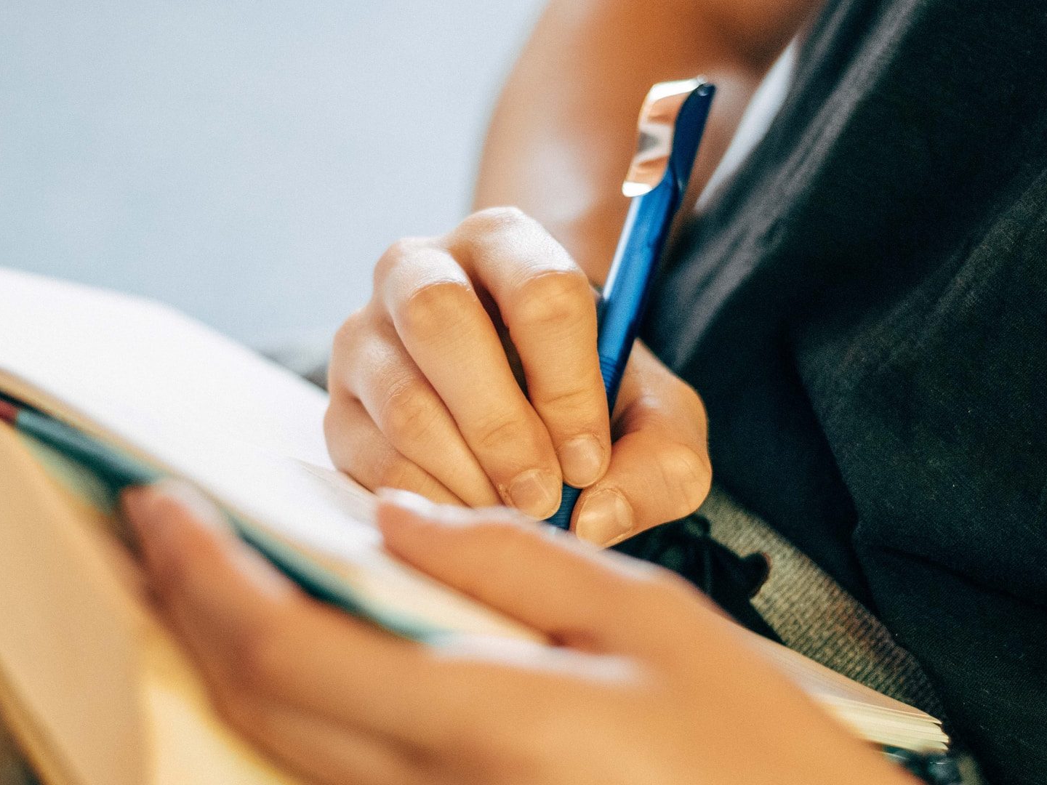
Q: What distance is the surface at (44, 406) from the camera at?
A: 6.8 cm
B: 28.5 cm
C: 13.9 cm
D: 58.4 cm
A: C
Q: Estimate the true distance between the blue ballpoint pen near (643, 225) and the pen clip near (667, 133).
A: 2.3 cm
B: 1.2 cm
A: A
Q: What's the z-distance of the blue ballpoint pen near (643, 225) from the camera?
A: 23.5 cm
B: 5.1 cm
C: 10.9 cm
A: A
